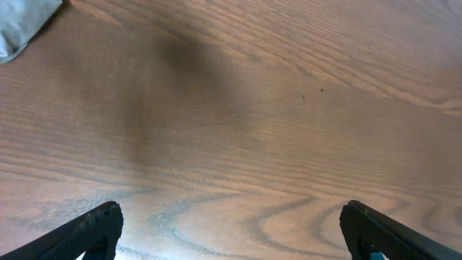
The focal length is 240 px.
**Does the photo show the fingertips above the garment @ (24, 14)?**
No.

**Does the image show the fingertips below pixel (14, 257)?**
No.

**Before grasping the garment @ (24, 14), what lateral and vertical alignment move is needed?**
0.183 m to the left, 0.074 m up.

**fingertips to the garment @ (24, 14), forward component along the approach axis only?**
0.158 m.

